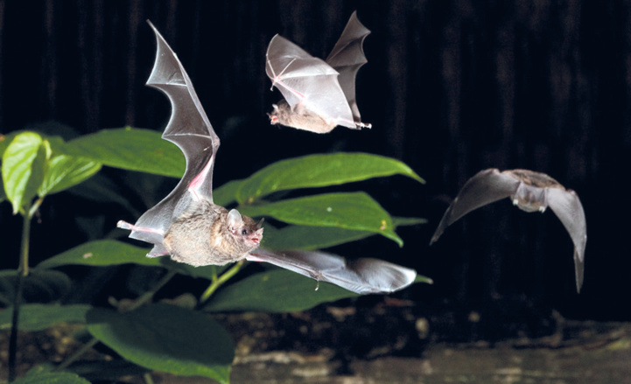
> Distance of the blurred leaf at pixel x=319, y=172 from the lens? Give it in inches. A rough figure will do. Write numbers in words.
Twenty-six inches.
